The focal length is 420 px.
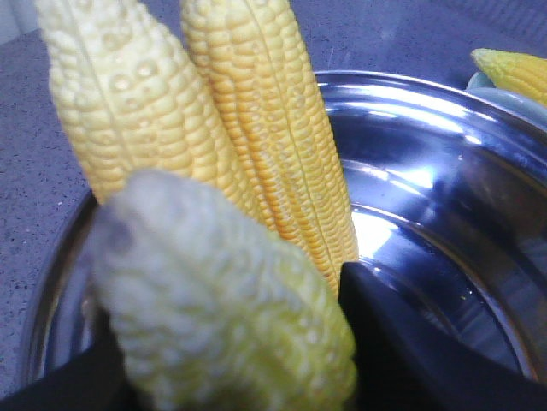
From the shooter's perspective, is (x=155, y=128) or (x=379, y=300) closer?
(x=379, y=300)

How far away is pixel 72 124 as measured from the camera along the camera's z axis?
0.382ft

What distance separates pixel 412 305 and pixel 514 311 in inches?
1.93

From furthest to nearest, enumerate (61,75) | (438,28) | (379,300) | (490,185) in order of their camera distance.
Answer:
(438,28), (490,185), (61,75), (379,300)

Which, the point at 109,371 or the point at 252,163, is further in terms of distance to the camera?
the point at 252,163

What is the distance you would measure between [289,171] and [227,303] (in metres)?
0.105

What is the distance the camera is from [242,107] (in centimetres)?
15.3

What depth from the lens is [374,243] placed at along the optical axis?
25.7cm

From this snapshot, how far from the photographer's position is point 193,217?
0.070 m

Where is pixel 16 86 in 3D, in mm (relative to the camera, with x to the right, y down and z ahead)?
(-233, -96, 405)

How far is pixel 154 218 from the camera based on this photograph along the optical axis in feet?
0.223

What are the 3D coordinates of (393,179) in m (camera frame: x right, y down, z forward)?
(0.074, -0.005, 0.240)

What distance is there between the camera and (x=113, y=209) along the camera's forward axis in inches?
2.77

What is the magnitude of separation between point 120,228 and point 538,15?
67.9 cm

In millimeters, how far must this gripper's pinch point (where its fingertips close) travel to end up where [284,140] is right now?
65

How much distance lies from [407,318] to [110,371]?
0.056 metres

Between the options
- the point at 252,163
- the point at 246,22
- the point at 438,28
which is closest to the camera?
the point at 246,22

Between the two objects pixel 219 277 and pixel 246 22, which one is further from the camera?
pixel 246 22

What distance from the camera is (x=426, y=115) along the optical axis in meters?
0.215

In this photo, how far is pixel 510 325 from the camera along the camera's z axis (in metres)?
0.220

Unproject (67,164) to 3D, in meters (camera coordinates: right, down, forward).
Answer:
(-0.160, -0.019, 0.351)

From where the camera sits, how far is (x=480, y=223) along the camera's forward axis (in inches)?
8.75

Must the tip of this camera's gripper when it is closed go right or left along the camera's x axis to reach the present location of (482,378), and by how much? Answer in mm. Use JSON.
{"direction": "right", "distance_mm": 33}

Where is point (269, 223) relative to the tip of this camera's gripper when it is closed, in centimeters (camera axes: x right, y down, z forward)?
(0.2, -1.5, 5.8)

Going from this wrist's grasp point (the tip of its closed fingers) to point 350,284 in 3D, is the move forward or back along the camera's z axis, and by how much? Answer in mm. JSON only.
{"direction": "back", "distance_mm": 20}

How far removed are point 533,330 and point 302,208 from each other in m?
0.134

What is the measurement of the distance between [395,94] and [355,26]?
0.341 meters
